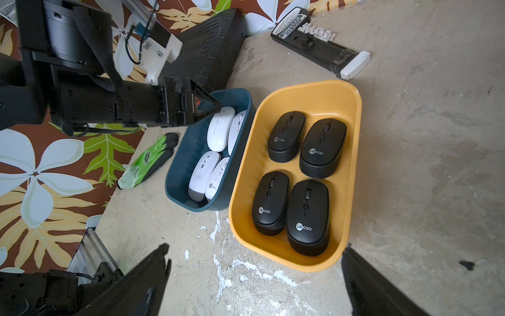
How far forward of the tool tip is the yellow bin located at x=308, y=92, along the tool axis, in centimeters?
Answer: 24.7 cm
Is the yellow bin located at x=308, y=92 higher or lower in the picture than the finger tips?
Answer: higher
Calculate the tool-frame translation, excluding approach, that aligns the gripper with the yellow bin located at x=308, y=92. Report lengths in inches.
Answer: 3.7 in to the right and 1.8 in up
